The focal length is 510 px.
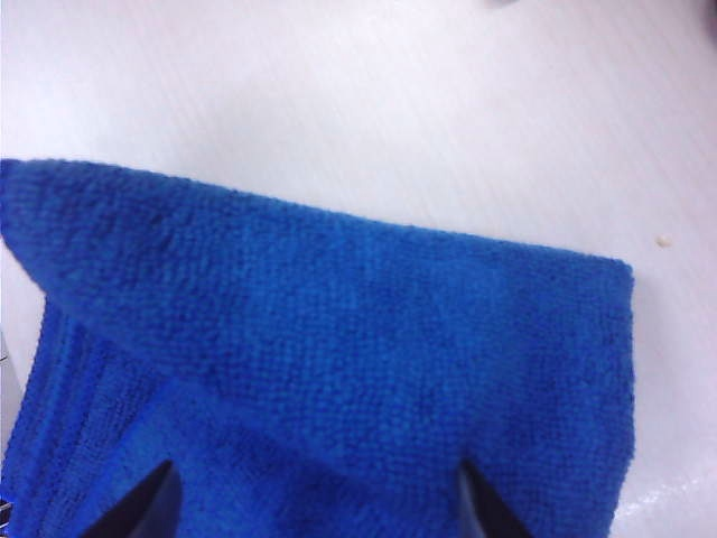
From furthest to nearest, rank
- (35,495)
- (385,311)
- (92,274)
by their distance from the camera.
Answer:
(35,495) → (385,311) → (92,274)

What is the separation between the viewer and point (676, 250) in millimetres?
152

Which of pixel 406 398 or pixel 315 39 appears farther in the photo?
pixel 315 39

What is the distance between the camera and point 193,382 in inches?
3.93

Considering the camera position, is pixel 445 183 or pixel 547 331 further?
pixel 445 183

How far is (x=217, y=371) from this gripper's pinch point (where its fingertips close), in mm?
26

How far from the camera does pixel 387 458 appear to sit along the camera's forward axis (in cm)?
10.4

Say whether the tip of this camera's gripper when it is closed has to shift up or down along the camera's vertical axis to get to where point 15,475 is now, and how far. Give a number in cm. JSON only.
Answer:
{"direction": "down", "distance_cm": 2.6}

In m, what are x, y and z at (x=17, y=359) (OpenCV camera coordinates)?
(-0.116, 0.031, 0.170)

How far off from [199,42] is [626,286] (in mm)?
157

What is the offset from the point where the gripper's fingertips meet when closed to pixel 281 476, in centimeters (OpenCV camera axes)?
(-1.2, 1.5, 3.3)

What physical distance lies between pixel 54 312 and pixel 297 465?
0.096 m

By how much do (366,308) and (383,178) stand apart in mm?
63

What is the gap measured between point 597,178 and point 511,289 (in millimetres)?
54

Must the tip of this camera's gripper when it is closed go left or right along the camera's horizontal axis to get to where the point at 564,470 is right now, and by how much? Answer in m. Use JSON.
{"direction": "right", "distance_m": 0.054}

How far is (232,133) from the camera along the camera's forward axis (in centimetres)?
17.1

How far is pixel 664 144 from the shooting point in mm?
155

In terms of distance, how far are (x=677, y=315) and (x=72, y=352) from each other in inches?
7.14

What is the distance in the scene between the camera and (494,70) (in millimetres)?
163

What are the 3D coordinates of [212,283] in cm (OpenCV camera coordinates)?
(-3.1, 0.3, 10.2)

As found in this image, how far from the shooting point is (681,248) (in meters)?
0.152

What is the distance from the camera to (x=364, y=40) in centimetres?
16.9

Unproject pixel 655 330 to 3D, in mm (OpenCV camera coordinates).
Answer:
(85, 18, 150)

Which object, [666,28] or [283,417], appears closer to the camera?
[283,417]

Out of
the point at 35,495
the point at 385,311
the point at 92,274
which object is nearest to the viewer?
the point at 92,274

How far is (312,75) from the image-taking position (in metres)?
0.170

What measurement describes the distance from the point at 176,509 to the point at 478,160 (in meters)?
0.125
